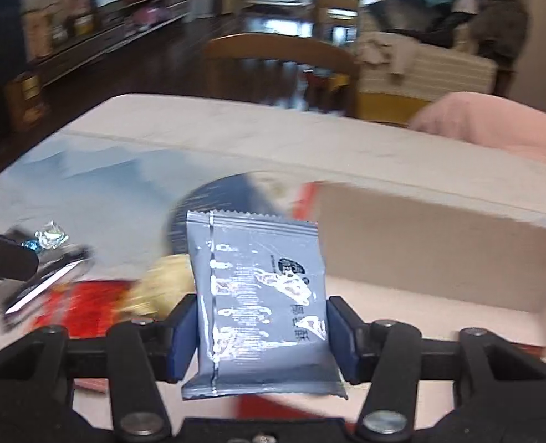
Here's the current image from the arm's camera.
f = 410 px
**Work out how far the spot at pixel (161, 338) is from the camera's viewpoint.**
Approximately 101 mm.

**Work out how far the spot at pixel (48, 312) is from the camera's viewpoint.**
Approximately 324 mm.

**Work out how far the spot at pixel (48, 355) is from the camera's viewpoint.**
Approximately 76 mm.

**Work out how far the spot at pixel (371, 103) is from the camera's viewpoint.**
Approximately 1994 mm.

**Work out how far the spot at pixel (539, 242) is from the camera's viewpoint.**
Approximately 332 mm.

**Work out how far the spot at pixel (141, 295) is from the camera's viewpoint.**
Approximately 348 mm.

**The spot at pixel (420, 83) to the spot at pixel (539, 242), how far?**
The distance is about 1763 mm.

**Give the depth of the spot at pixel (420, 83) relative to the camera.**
Its depth is about 1877 mm.

